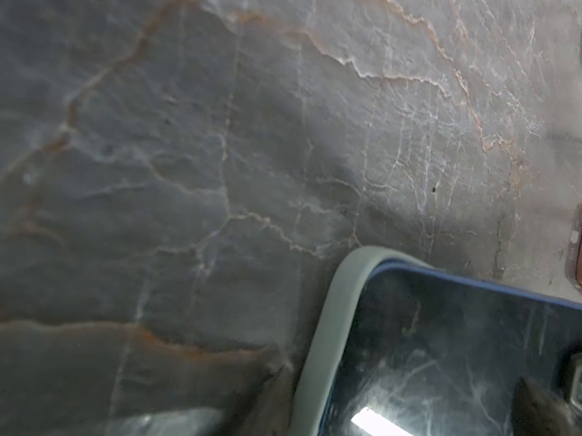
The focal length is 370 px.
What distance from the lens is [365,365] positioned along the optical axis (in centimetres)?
10.5

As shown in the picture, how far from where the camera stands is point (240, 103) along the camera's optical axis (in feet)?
0.29

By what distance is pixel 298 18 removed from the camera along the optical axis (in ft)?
0.30

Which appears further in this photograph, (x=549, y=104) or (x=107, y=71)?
(x=549, y=104)

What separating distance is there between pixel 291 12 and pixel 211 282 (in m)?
0.06

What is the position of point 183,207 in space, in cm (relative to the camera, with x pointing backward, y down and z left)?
(-8.6, -0.3, 2.0)

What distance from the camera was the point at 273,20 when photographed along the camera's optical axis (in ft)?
0.29

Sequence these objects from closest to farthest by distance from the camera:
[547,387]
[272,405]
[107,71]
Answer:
[107,71] → [272,405] → [547,387]

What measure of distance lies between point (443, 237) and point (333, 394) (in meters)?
0.08

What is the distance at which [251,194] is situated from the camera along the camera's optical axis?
0.09m

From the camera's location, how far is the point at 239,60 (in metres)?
0.09

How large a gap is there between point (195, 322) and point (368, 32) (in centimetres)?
8.6

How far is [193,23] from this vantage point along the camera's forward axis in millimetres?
80

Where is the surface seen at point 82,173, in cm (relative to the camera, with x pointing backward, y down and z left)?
(-7.5, -0.8, 3.4)

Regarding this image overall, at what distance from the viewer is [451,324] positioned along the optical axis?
112 mm

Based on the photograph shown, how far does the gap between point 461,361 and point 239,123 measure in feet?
0.31

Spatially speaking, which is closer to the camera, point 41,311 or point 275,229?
point 41,311

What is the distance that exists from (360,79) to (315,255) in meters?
0.05

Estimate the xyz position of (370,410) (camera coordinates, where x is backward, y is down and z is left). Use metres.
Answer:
(-0.106, 0.049, -0.023)

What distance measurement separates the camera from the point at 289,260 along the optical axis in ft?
0.34

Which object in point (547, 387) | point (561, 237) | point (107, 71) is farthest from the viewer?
point (561, 237)

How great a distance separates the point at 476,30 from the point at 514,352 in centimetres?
12.3

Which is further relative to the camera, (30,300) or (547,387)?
(547,387)
